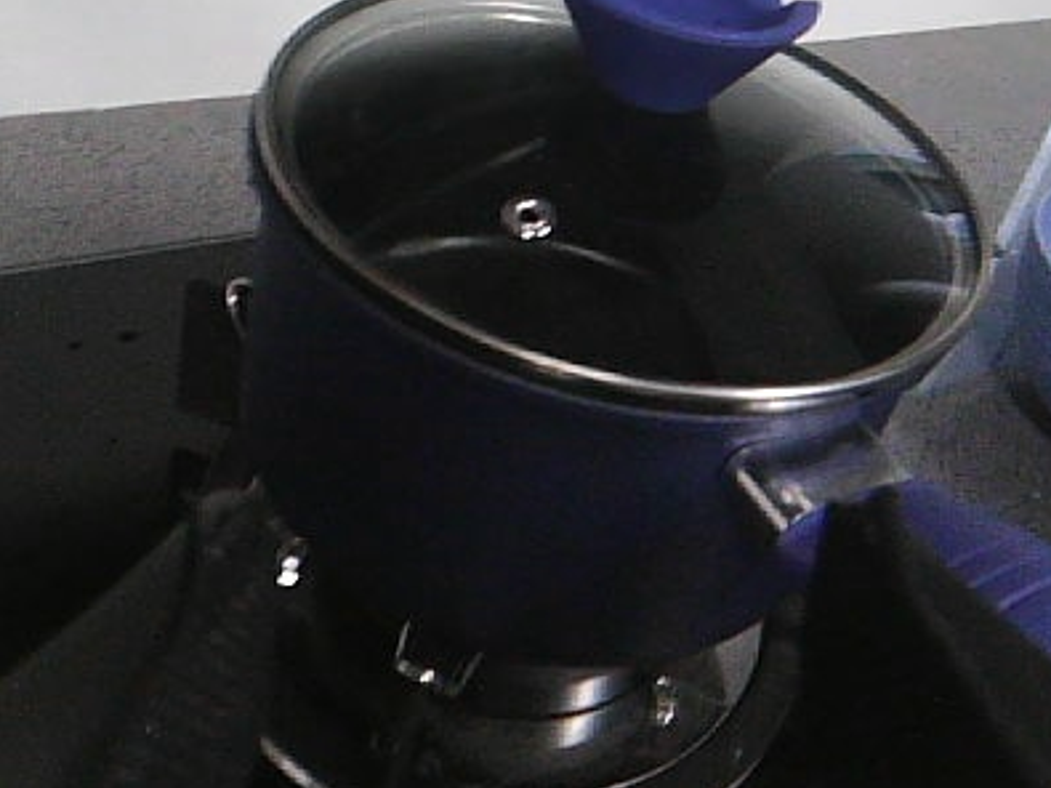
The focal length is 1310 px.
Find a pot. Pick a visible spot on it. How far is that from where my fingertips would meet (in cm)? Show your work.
Where the fingertips would meet: pixel (547, 589), depth ≈ 11.6 cm
Pot: pixel (578, 350), depth ≈ 23.4 cm
Ahead = object depth - fingertip depth = 23.4 - 11.6 = 11.8 cm
Right of the fingertips ≈ 0.5 cm
Down from the fingertips ≈ -0.9 cm
Total distance = √(ahead² + right² + down²) = √(11.8² + 0.5² + (-0.9)²) = 11.8 cm
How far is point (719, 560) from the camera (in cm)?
26.5
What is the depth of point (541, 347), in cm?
23.2
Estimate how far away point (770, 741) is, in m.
0.34
